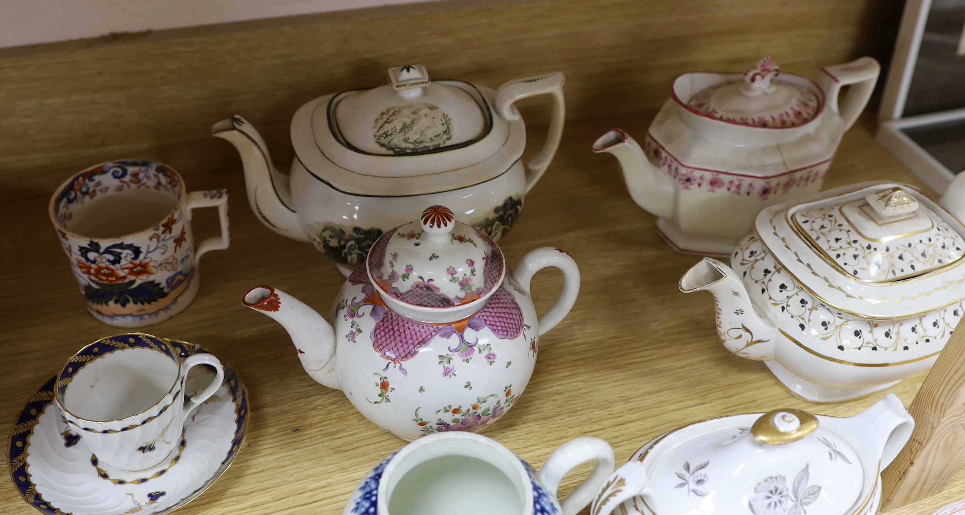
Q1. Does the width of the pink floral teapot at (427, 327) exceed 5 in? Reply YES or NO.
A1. YES

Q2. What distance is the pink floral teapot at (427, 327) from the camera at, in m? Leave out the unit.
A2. 0.633

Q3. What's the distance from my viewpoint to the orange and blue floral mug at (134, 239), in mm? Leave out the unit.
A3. 721

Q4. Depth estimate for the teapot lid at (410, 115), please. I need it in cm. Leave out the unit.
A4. 72.5

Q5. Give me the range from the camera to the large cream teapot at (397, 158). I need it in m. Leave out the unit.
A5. 0.711

